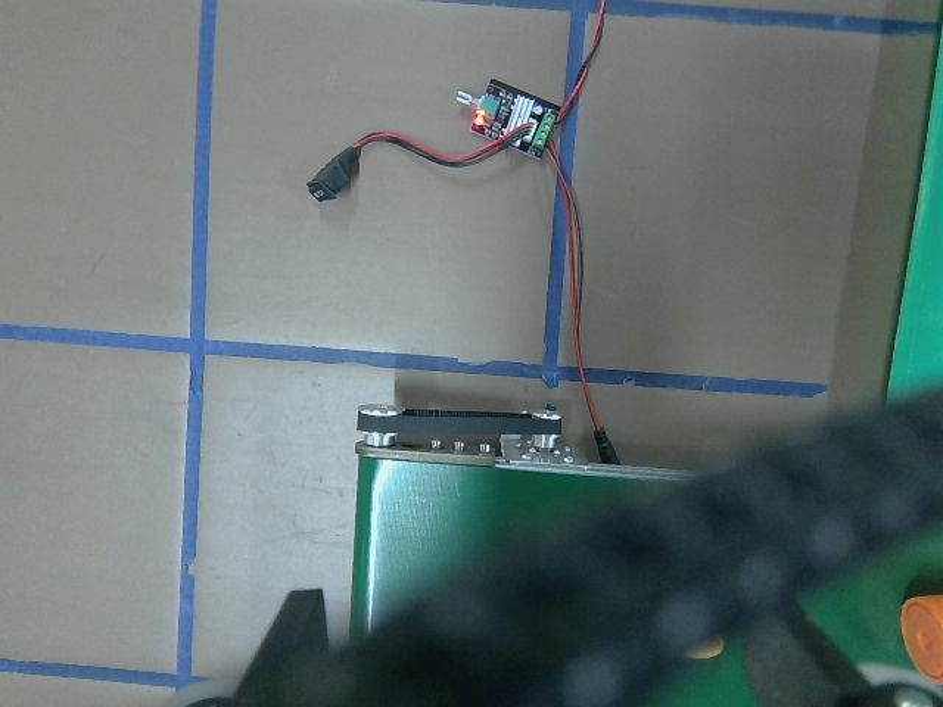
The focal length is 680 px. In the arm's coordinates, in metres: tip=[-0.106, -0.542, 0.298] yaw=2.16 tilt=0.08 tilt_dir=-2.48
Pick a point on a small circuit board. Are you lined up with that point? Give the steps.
Small circuit board: pixel (506, 106)
Spot straight below the gripper: (502, 436)
Error right in the image ≈ 0.007 m
Error up in the image ≈ 0.207 m
Image right, in the arm's axes = (cos(yaw), sin(yaw)) = (cos(2.16), sin(2.16)) = (-0.556, 0.831)
Image up, in the arm's axes = (-sin(yaw), cos(yaw)) = (-0.831, -0.556)
Move = error right × image right + error up × image up = 0.007 × (-0.556, 0.831) + 0.207 × (-0.831, -0.556) = (-0.176, -0.109) m
Target = tip + move = (-0.106, -0.542) + (-0.176, -0.109) = (-0.282, -0.651) m
Length of the move = √((-0.176)² + (-0.109)²) = 0.207 m
Lined up (within 0.02 m)? 0.207 ≥ 0.02, so no
